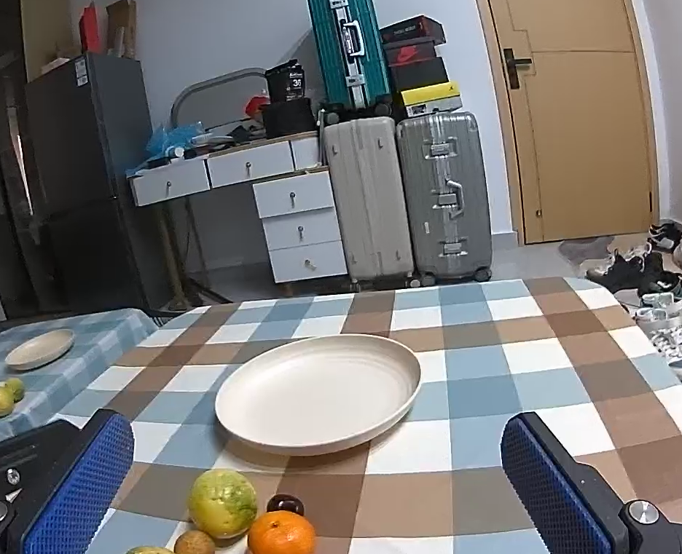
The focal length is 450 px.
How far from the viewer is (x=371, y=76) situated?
5.819 feet

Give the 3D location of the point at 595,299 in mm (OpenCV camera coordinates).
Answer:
(338, 27, 524)

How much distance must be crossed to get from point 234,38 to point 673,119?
2.46 m

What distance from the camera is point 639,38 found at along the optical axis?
72.14 inches

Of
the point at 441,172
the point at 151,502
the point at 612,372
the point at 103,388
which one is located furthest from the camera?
the point at 441,172

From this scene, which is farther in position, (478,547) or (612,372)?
(612,372)

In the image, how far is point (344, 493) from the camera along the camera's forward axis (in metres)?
0.30

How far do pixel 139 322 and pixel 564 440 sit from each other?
1.07 metres

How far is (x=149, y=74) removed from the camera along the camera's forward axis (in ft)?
7.51

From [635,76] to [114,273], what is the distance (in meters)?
3.06

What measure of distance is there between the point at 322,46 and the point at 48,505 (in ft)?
6.50

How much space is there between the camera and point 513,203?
2278mm

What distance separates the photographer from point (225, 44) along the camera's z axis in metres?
2.19

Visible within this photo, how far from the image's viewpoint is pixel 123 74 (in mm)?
2077

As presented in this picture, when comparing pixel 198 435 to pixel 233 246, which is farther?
pixel 233 246

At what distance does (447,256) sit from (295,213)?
68.4 centimetres

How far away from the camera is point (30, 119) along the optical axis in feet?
6.35

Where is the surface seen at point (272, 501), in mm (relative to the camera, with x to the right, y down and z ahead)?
(-45, 151, 273)

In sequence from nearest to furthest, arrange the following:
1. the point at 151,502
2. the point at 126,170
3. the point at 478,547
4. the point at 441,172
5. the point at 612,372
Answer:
the point at 478,547 < the point at 151,502 < the point at 612,372 < the point at 441,172 < the point at 126,170

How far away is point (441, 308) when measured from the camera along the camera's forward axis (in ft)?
1.96

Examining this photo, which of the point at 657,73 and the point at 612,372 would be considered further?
the point at 657,73

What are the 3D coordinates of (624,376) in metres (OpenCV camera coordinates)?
(0.270, 0.091, 0.356)

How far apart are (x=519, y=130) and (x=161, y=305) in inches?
83.62
